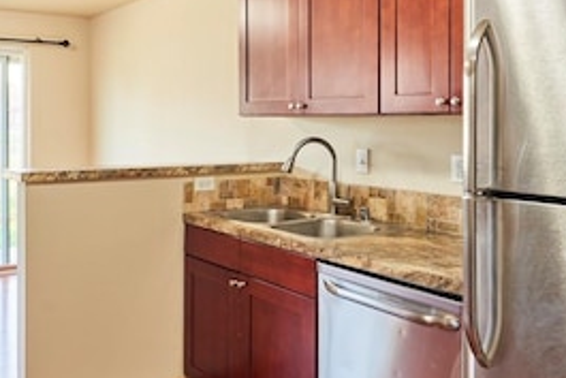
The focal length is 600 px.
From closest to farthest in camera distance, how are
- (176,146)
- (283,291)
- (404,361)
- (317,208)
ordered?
(404,361) → (283,291) → (317,208) → (176,146)

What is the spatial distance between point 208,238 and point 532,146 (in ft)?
5.53

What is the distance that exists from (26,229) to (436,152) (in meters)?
1.78

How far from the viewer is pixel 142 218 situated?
2.82 m

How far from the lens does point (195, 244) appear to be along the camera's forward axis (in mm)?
2910

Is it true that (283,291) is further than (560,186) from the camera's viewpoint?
Yes

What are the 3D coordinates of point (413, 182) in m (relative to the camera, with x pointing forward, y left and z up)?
(2.77, -0.55, 0.04)

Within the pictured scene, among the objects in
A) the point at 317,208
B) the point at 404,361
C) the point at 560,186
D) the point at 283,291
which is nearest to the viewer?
the point at 560,186

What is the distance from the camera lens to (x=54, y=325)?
2.60 m

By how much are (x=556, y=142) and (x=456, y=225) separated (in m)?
1.21

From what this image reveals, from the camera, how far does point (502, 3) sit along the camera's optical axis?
1.47m

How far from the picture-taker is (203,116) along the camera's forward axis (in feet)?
13.4

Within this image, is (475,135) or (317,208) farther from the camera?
(317,208)

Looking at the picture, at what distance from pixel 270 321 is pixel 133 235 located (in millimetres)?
767

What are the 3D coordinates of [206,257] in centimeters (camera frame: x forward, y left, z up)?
(284, 38, -31)

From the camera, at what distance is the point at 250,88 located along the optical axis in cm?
306

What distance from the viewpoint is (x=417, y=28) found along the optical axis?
2.23m

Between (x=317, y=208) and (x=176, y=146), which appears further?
(x=176, y=146)

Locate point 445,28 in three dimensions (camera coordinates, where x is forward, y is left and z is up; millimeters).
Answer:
(2139, -546, 562)

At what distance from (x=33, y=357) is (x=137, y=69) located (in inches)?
110

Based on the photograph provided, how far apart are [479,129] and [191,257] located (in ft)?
5.77

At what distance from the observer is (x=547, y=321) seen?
146 centimetres

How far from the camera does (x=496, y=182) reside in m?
1.51
